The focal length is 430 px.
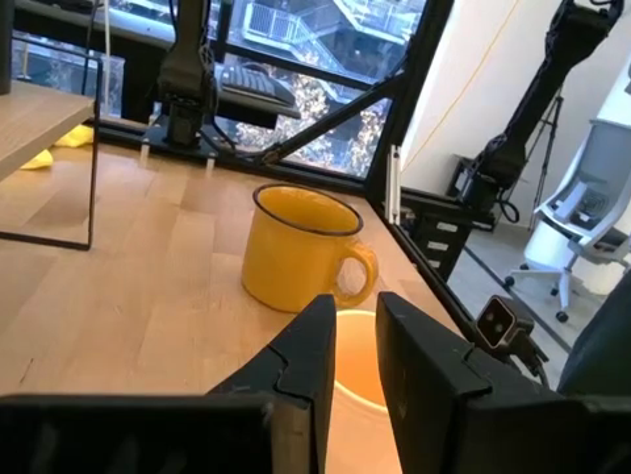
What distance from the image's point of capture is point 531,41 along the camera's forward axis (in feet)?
9.207

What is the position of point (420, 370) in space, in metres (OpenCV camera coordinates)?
(0.018, 0.022, 0.071)

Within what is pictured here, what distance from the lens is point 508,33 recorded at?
2777 millimetres

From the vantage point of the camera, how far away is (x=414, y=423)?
0.075 m

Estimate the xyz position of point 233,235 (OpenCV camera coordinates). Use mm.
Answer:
(-105, -2, 545)

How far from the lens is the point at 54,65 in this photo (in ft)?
3.245

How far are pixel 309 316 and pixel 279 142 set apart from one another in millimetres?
715

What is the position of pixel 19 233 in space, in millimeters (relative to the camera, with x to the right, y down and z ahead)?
(-294, -3, 418)

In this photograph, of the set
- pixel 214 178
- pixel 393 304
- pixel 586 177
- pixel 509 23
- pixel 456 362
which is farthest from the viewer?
pixel 509 23

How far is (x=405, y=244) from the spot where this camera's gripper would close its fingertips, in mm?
576

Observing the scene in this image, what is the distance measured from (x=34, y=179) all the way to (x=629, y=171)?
2.508 metres

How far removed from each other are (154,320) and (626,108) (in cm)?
272.5

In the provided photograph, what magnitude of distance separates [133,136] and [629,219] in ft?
8.385

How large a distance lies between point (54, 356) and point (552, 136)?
3.384 meters

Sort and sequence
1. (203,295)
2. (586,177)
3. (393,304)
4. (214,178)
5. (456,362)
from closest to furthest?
(456,362)
(393,304)
(203,295)
(214,178)
(586,177)

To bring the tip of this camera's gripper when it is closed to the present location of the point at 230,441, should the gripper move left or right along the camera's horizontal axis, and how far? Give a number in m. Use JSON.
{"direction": "left", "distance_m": 0.017}

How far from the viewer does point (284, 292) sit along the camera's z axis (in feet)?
1.360

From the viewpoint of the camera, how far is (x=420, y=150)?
3.130 meters

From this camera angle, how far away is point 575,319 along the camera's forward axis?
7.745 ft

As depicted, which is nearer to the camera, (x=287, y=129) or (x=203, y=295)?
(x=203, y=295)

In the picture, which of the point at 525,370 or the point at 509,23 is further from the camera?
the point at 509,23

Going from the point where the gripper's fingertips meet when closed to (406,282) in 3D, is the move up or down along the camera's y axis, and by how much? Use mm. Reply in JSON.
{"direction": "down", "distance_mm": 40}

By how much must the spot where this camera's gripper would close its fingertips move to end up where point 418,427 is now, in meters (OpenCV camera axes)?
(0.008, 0.013, -0.036)

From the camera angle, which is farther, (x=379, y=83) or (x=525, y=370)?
(x=379, y=83)

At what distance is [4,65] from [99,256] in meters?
0.187

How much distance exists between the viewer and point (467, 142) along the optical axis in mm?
3118

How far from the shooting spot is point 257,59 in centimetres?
306.2
